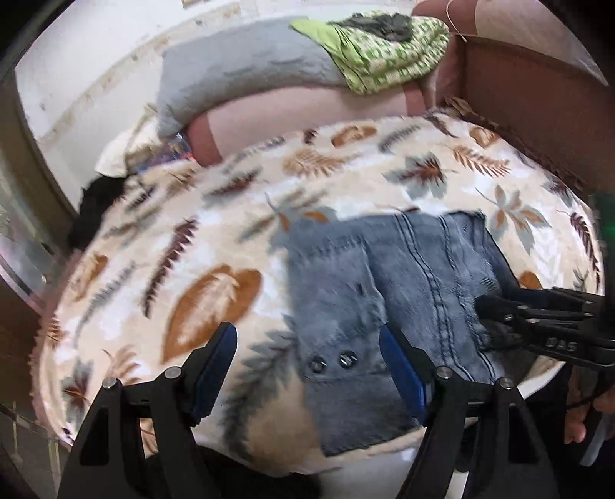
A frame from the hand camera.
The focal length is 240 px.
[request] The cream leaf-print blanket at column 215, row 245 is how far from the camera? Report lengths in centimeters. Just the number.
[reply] 35.4
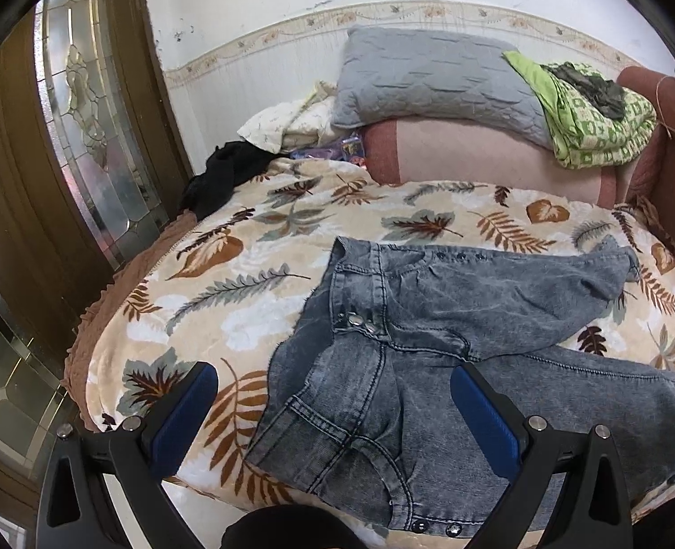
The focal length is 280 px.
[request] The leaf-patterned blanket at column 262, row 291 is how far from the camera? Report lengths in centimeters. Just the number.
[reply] 40.4
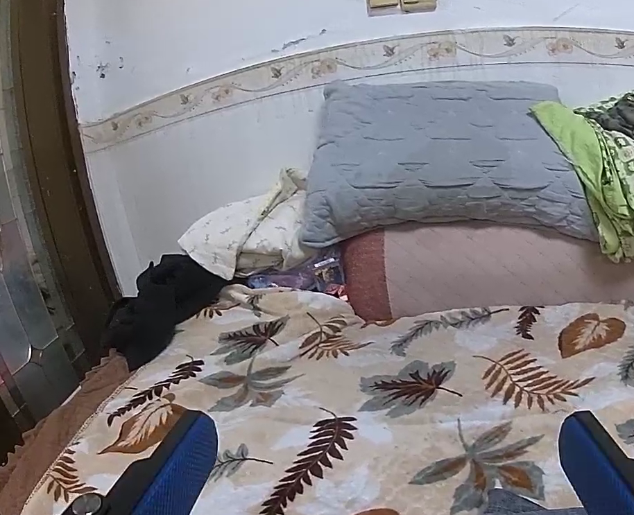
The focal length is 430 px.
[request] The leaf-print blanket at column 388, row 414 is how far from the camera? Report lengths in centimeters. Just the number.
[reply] 56.0
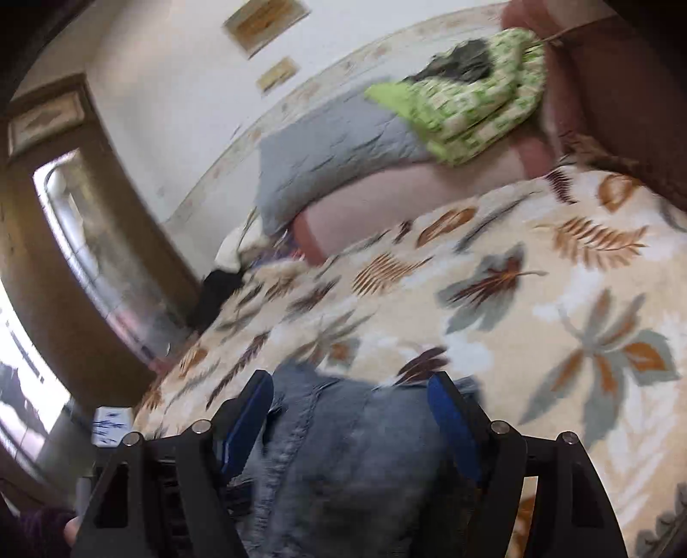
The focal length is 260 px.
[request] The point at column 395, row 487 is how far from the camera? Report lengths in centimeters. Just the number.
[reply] 13.7
